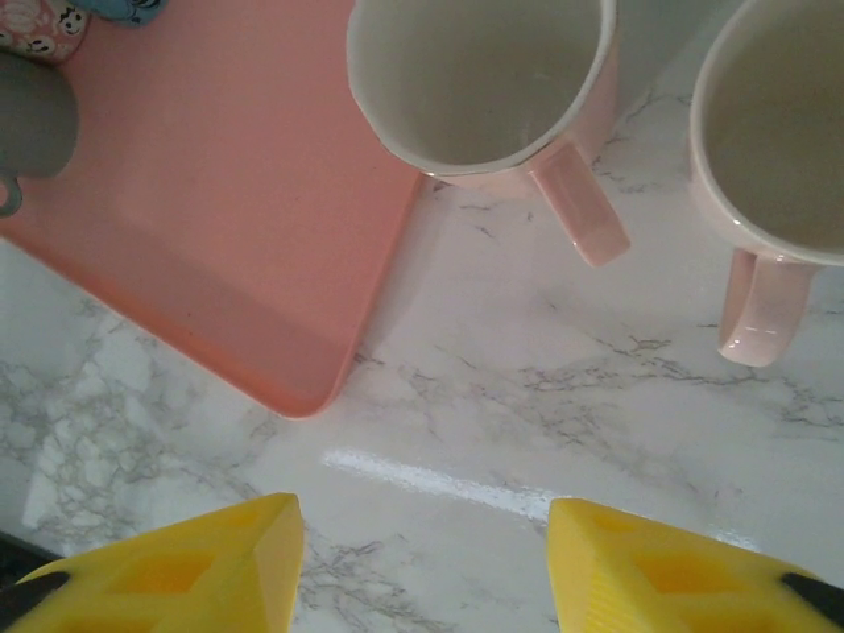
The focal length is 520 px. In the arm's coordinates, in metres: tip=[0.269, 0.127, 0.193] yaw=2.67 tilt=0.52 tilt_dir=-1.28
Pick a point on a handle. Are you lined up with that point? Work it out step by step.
Handle: at (567, 181)
Where the gripper would land: (559, 373)
Gap right in the image ≈ 0.015 m
Gap up in the image ≈ 0.075 m
Image right, in the arm's axes = (cos(yaw), sin(yaw)) = (cos(2.67), sin(2.67)) = (-0.891, 0.454)
Image up, in the arm's axes = (-sin(yaw), cos(yaw)) = (-0.454, -0.891)
Move = gap right × image right + gap up × image up = 0.015 × (-0.891, 0.454) + 0.075 × (-0.454, -0.891) = (-0.047, -0.060) m
New position = tip + move = (0.269, 0.127) + (-0.047, -0.060) = (0.222, 0.067) m
Length of the move = √((-0.047)² + (-0.060)²) = 0.076 m
Lined up (within 0.02 m)? 0.076 ≥ 0.02, so no
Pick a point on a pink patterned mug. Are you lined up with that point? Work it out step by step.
Pink patterned mug: at (40, 29)
Where the gripper would land: (559, 373)
Gap right in the image ≈ -0.334 m
Gap up in the image ≈ 0.213 m
Image right, in the arm's axes = (cos(yaw), sin(yaw)) = (cos(2.67), sin(2.67)) = (-0.891, 0.454)
Image up, in the arm's axes = (-sin(yaw), cos(yaw)) = (-0.454, -0.891)
Move = gap right × image right + gap up × image up = -0.334 × (-0.891, 0.454) + 0.213 × (-0.454, -0.891) = (0.201, -0.341) m
New position = tip + move = (0.269, 0.127) + (0.201, -0.341) = (0.470, -0.214) m
Length of the move = √(0.201² + (-0.341)²) = 0.396 m
Lined up (within 0.02 m)? 0.396 ≥ 0.02, so no
